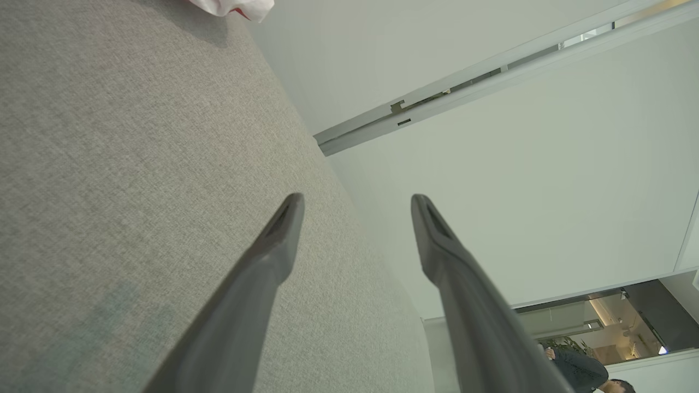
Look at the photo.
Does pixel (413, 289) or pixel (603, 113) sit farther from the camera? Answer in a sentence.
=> Pixel (413, 289) is further away.
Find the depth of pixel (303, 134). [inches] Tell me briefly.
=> 15.4 inches.
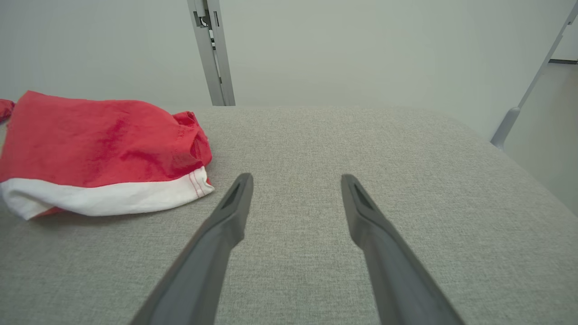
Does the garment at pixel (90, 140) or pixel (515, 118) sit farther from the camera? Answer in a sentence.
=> Pixel (515, 118) is further away.
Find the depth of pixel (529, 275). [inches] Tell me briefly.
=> 6.3 inches.
